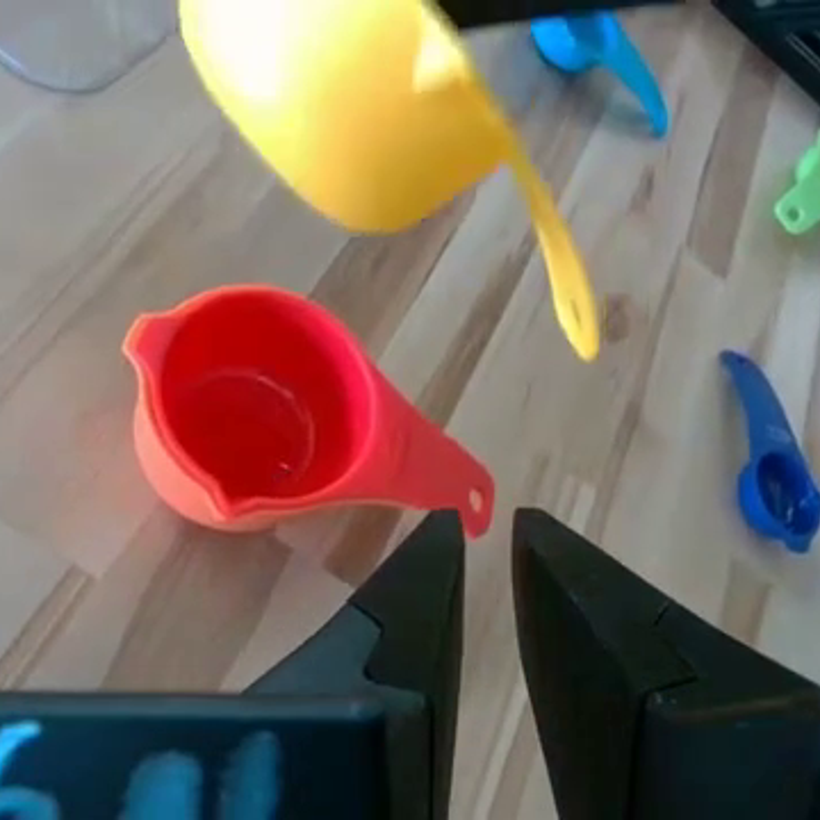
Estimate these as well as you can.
Query: Quick one: lateral offset from the jaws to the yellow measuring cup at pixel column 342, row 80 in millimeters?
Result: Left by 25 mm
Query: Distance between end-effector fingertips and the red measuring cup at pixel column 281, row 433 in millimeters?
Result: 204 mm
Query: What's the along-axis gap between the gripper tips and the yellow measuring cup at pixel column 342, row 80 in millimeters?
Result: 45 mm
Query: up or down, tool frame, gripper line to the yellow measuring cup at pixel column 342, row 80, how far
Measure in millimeters.
Result: Up by 67 mm
